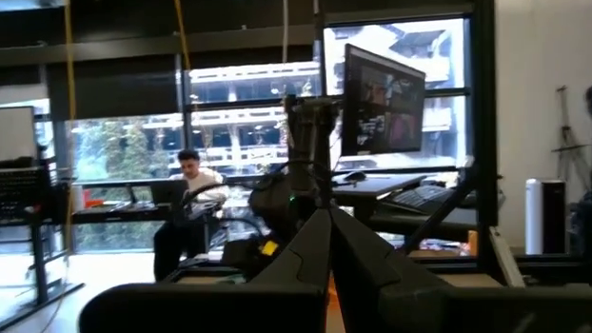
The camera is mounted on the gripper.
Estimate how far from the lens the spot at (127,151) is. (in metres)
3.208
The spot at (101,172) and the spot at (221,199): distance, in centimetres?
155.5
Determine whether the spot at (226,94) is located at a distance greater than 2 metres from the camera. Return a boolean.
true
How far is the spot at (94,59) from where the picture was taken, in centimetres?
307.0
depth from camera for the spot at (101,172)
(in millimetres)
3230
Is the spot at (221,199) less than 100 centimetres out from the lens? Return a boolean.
false
